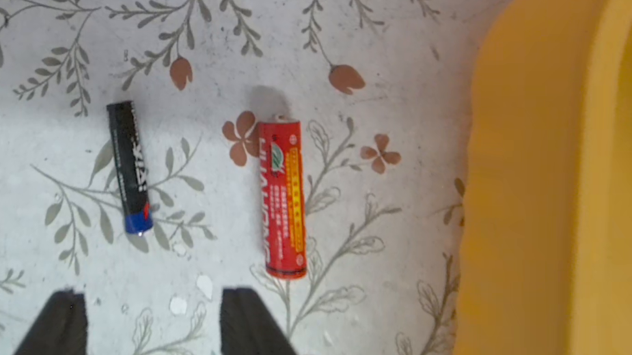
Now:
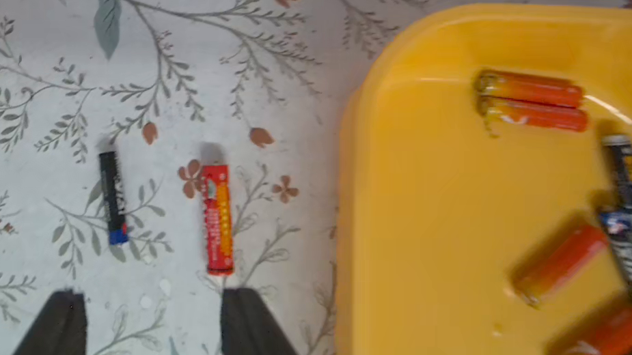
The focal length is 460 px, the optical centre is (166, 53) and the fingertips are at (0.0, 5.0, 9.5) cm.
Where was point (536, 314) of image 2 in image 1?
out of view
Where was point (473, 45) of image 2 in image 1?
out of view
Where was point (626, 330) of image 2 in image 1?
out of view
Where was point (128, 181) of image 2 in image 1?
[150, 143]
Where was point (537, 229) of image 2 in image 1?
out of view
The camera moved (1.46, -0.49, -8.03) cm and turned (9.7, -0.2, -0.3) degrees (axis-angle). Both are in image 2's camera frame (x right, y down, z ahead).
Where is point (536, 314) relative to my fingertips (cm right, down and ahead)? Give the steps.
Same point in image 1: out of view, so can't triangulate
Estimated depth ≈ 20.5 cm
Right of the camera ≈ 16.6 cm
Down from the camera ≈ 10.9 cm
Offset = (right, down, depth) − fingertips = (16.6, 10.9, 20.5) − (0.0, 5.0, 9.5) = (16.6, 5.9, 11.0) cm
If I closed now, would that point be between the fingertips? no
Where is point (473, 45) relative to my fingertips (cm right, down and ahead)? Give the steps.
Same point in image 1: out of view, so can't triangulate
Estimated depth ≈ 20.1 cm
Right of the camera = (x − centre x) × depth ÷ focal length = (473 − 166) × 20.1 ÷ 460 = 13.4 cm
Down from the camera = (y − centre y) × depth ÷ focal length = (45 − 53) × 20.1 ÷ 460 = -0.3 cm
Offset = (right, down, depth) − fingertips = (13.4, -0.3, 20.1) − (0.0, 5.0, 9.5) = (13.4, -5.3, 10.6) cm
If I closed now, would that point be between the fingertips? no
